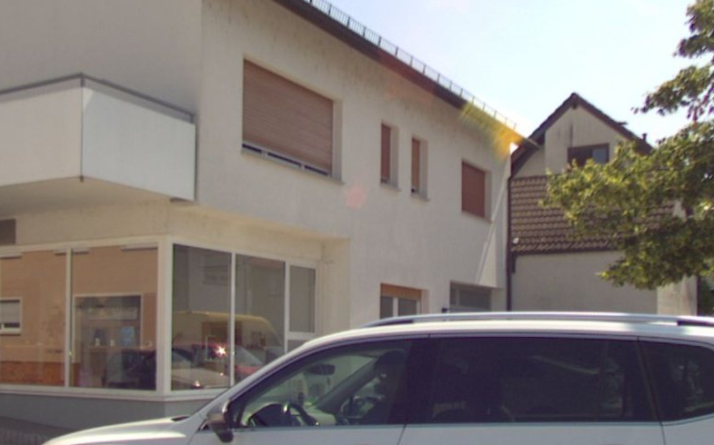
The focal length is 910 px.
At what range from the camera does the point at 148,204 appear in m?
13.3

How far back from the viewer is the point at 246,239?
48.5 feet

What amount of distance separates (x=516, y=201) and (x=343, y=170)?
10.8 m

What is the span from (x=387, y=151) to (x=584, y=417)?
15053 mm

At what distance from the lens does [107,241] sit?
536 inches

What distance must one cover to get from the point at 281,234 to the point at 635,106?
7.61m

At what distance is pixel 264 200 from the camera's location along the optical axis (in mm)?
14274

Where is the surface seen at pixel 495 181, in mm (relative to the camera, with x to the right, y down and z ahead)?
(3431, -978, 23560)

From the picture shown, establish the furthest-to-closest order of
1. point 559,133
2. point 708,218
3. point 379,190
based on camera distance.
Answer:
point 559,133
point 379,190
point 708,218

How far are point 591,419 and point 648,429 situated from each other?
0.71 ft

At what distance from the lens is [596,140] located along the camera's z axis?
3246 cm

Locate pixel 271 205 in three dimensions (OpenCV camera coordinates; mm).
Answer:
(-1380, -251, 14494)

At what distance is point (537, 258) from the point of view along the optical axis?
2388 cm

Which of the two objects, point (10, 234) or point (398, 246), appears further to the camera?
point (398, 246)

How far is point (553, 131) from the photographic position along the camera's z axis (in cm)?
3326

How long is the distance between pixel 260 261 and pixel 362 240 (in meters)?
2.12

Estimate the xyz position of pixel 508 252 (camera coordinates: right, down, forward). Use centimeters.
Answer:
(390, 81, 2409)

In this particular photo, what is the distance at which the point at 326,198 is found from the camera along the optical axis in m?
16.0

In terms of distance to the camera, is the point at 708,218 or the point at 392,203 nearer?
the point at 708,218

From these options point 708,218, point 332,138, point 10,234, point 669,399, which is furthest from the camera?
point 332,138

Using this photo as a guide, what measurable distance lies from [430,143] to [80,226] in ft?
28.6

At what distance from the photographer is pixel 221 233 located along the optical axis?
14235mm

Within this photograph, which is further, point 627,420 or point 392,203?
point 392,203
